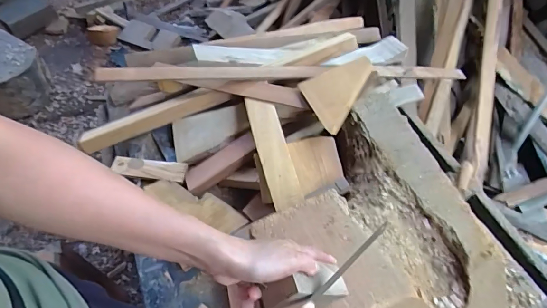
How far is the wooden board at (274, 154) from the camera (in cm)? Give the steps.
Edges: (255, 99), (289, 207)
Actual size ≈ 20.0 cm
Size in pixels = √((289 - 255)² + (207 - 99)²) = 113 px
Focal length ≈ 380 px
Depth = focal length · actual size / size in pixels = 380 · 20.0 / 113 = 67.3 cm
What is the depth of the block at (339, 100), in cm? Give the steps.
Edges: (310, 107), (372, 66)
Actual size ≈ 13.6 cm
Size in pixels = √((372 - 310)² + (107 - 66)²) = 74 px
Depth = focal length · actual size / size in pixels = 380 · 13.6 / 74 = 69.8 cm
